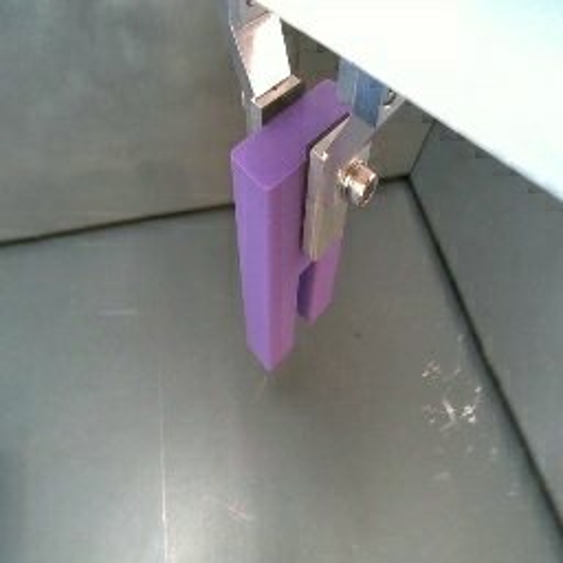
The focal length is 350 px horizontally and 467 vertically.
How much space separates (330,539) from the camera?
217mm

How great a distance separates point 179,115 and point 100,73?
0.216ft

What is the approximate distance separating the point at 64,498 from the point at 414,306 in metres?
0.28

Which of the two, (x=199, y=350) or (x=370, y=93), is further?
(x=199, y=350)

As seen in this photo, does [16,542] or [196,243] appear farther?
[196,243]

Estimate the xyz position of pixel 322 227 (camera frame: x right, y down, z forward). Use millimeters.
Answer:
(19, -17, 138)

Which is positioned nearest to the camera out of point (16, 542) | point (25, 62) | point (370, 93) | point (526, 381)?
point (370, 93)

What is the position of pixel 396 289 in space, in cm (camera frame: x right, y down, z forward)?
(10.6, 0.3, 29.8)

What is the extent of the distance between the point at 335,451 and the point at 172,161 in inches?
8.83

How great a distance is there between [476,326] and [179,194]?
267mm

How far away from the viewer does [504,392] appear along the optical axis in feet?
0.83

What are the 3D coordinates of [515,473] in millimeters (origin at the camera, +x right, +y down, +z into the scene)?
(168, 99, 238)

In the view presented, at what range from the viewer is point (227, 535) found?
215 mm

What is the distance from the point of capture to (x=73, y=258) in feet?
0.97

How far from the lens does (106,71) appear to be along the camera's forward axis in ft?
0.92

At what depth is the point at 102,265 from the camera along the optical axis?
0.29 meters

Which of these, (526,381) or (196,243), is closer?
(526,381)

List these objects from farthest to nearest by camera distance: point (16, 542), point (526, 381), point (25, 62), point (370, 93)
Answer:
point (25, 62) > point (526, 381) > point (16, 542) > point (370, 93)

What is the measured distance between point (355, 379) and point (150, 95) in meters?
0.24

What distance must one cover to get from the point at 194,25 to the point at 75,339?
21.3cm

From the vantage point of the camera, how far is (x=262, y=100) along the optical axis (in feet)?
0.43

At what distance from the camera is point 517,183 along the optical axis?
273 millimetres

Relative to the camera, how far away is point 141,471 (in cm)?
22.8
